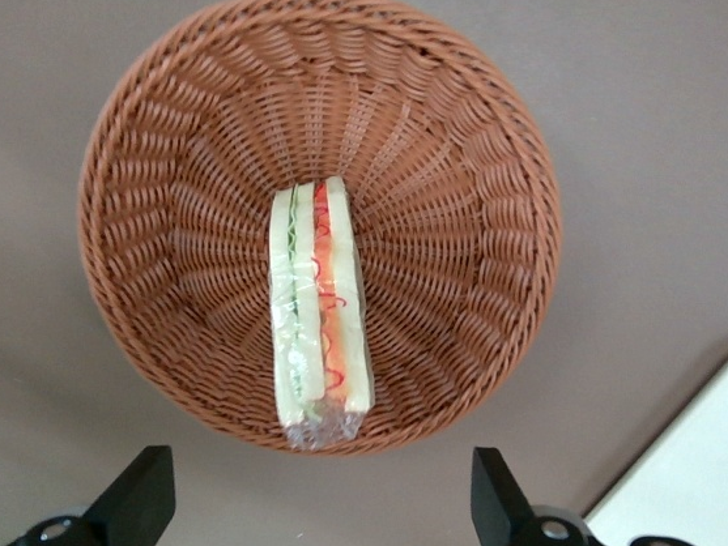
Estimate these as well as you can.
The reddish-brown wicker basket located at <465, 169> and the cream tray located at <714, 494> differ in depth, and the closer of them is the reddish-brown wicker basket.
From the lens, the sandwich located at <316, 320> is about 27.5 centimetres away.
Taking point <578, 257> as the reference, point <373, 464> is farther away by 6.2 centimetres.
Point <255, 156> is at a depth of 33.6 centimetres.
The z-distance from the camera to point <314, 379> is 26.2 centimetres.
